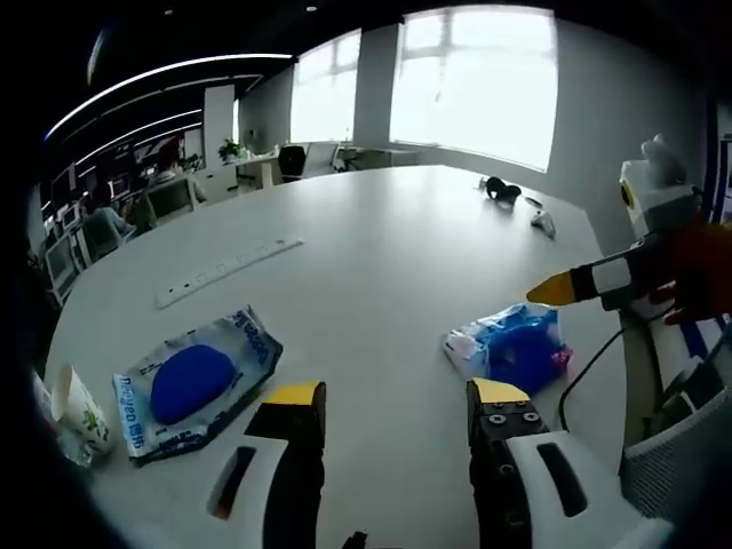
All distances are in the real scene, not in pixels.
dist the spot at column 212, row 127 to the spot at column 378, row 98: 152.8 in
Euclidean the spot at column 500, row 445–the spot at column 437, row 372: 6.4 in
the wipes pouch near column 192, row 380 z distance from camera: 6.2 in
